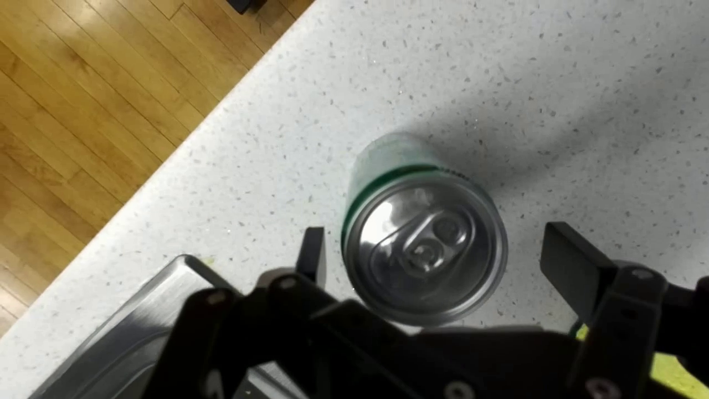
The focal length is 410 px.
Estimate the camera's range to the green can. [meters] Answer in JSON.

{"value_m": 0.130}

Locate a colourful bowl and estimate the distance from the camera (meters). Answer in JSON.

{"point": null, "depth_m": null}

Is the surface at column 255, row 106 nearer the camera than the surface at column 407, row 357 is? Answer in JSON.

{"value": false}

